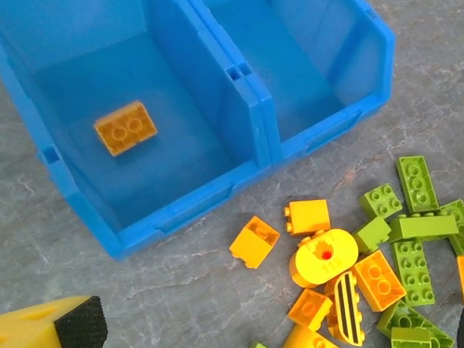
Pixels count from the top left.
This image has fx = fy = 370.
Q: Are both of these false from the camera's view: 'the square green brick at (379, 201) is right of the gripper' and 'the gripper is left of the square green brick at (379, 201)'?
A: no
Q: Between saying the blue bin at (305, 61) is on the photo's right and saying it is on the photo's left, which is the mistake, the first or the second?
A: the second
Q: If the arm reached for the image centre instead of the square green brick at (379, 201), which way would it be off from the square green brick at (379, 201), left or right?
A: left
